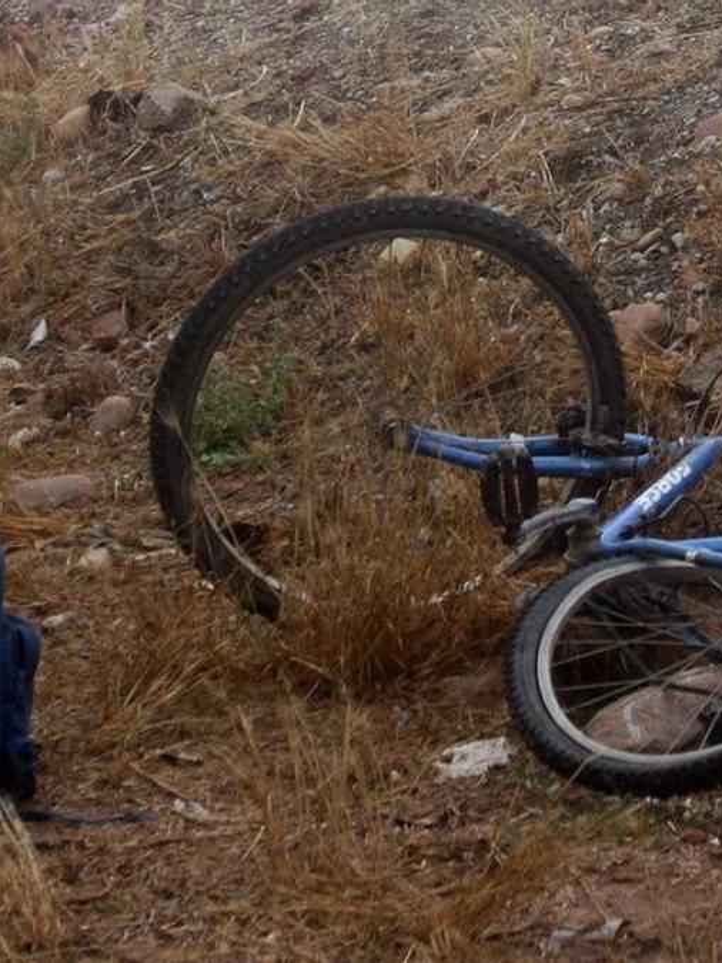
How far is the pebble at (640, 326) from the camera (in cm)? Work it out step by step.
Edges: (612, 320), (670, 320)
True span ≈ 13.8 cm
Span in the image = 670 - 612 = 58 px
Focal length ≈ 2150 px
Distance = focal length × true span / span in the image = 2150 × 13.8 / 58 = 511.6 cm
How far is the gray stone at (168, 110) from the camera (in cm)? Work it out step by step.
Edges: (134, 107), (202, 107)
True span ≈ 21.6 cm
Span in the image = 202 - 134 = 68 px
Distance = focal length × true span / span in the image = 2150 × 21.6 / 68 = 682.9 cm
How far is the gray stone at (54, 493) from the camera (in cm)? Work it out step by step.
Edges: (12, 496), (97, 486)
True span ≈ 20.1 cm
Span in the image = √((97 - 12)² + (496 - 486)²) = 86 px
Distance = focal length × true span / span in the image = 2150 × 20.1 / 86 = 502.5 cm
